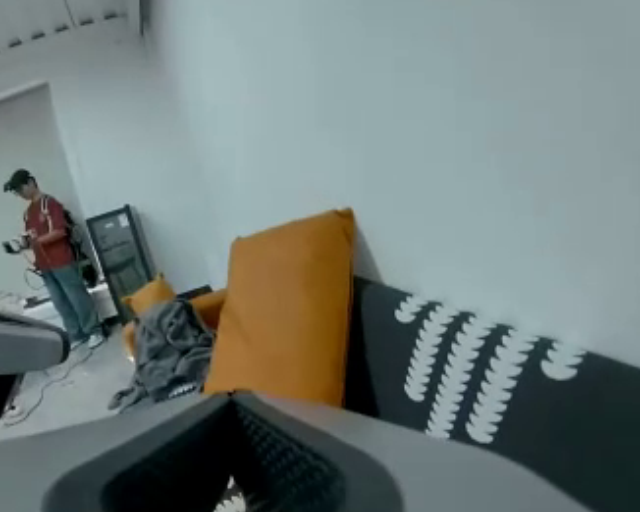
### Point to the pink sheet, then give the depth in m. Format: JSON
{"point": null, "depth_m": null}

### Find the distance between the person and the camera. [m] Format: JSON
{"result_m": 1.84}

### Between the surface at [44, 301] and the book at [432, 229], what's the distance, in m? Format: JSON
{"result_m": null}

